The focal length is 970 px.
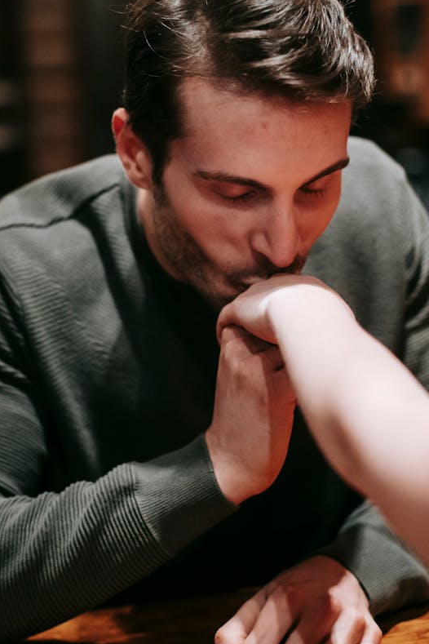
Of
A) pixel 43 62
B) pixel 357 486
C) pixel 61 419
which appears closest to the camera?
pixel 357 486

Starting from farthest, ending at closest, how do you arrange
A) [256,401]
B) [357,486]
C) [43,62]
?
[43,62] → [256,401] → [357,486]

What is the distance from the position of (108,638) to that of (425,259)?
0.70 metres

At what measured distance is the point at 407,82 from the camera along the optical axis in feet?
20.1

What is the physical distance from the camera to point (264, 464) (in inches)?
39.3

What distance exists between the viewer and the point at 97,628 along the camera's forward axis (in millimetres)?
1135

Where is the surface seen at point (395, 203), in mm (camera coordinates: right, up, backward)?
(267, 174, -1415)

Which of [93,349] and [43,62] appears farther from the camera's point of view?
[43,62]

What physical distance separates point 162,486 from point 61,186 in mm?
513

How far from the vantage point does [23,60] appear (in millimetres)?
5286

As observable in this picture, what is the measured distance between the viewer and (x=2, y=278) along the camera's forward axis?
1212mm

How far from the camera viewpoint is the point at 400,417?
0.62 m

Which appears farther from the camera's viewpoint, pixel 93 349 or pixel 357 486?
pixel 93 349

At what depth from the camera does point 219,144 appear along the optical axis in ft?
3.41

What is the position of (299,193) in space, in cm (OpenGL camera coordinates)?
(9, 14, -107)

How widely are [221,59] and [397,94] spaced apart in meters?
5.31

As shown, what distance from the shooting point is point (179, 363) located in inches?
49.3

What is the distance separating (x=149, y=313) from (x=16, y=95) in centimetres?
444

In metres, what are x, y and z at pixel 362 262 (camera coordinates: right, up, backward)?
(0.21, 0.08, -1.36)

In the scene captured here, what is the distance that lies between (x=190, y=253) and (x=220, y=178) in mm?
128

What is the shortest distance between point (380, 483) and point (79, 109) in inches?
194

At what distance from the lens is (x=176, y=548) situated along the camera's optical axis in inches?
40.6

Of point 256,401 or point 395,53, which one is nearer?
point 256,401
